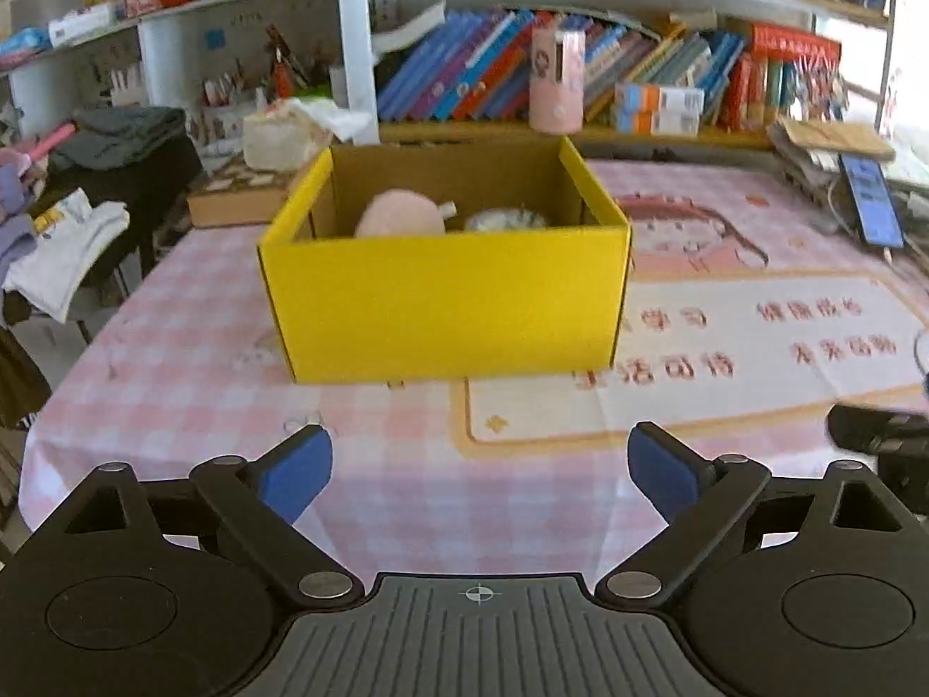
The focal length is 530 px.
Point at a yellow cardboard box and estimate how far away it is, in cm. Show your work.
Location: (445, 304)
Opposite edges: (259, 266), (630, 247)
Apparent span = sqrt((630 - 259)^2 + (266 - 247)^2) = 371 px
Physical span ≈ 23.7 cm
Distance from the camera = focal length * physical span / apparent span = 530 * 23.7 / 371 = 33.9 cm
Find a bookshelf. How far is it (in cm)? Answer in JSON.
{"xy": [622, 51], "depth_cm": 78.2}
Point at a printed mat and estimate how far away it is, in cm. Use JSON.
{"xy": [727, 340], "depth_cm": 41.2}
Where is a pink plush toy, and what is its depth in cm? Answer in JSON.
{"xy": [400, 214], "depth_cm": 46.1}
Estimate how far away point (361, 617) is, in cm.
5.4
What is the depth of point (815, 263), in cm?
52.5
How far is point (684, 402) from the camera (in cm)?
35.5
